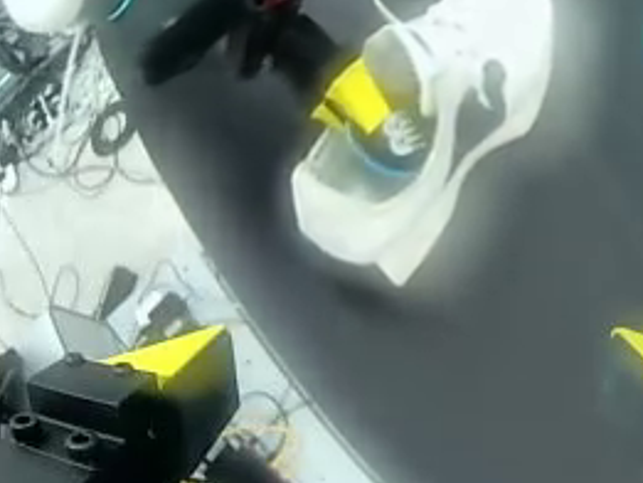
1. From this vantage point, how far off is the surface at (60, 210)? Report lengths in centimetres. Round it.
157
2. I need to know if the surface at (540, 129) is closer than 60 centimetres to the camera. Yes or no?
yes
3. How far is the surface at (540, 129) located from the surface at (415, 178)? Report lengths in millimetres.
131
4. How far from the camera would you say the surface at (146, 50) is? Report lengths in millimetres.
259
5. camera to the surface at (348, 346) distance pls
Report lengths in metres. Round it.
0.38
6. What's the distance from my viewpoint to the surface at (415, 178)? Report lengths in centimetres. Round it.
32
